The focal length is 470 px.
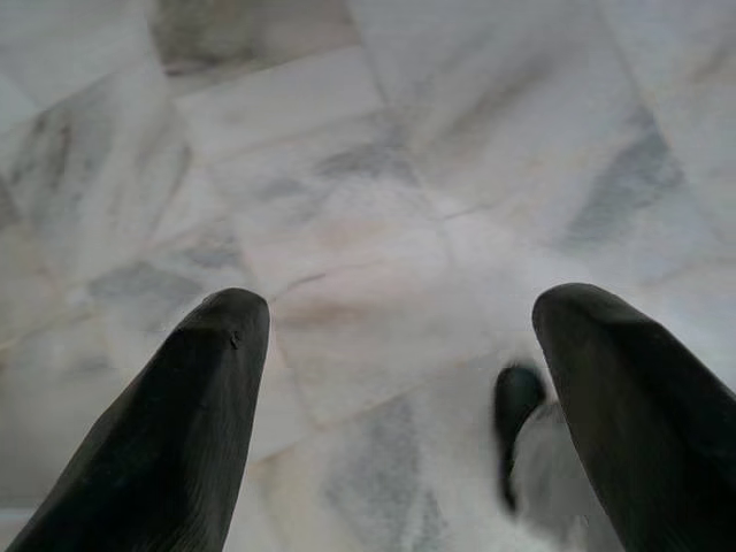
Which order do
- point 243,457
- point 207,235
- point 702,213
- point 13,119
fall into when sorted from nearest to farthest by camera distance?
point 243,457
point 702,213
point 207,235
point 13,119

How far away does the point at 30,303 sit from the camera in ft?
2.62

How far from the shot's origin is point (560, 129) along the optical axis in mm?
635

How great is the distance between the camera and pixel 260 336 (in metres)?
0.10

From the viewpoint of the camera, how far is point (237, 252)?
0.69 m

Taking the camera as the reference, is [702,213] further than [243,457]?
Yes

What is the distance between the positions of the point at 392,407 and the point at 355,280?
7.14 inches

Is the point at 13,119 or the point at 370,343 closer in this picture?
the point at 370,343

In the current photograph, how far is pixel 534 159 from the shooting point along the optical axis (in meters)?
0.64

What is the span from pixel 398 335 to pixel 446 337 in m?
0.07

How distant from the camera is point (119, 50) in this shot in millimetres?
827

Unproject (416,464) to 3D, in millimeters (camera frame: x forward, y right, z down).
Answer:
(622, 53, 245)

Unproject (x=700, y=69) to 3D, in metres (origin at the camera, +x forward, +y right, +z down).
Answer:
(0.618, 0.426, -0.276)

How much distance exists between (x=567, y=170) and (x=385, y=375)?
1.208 ft

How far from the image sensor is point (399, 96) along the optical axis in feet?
2.22

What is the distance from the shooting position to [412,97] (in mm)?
672

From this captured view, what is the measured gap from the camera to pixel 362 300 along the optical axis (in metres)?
0.66

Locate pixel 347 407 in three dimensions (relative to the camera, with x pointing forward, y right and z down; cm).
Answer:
(64.6, -4.0, 17.7)

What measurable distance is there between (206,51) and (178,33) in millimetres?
73

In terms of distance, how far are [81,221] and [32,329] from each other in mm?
205

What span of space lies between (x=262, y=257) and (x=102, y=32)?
1.798 feet

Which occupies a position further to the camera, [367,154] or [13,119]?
[13,119]

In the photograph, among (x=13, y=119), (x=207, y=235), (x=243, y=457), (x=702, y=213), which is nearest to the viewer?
(x=243, y=457)
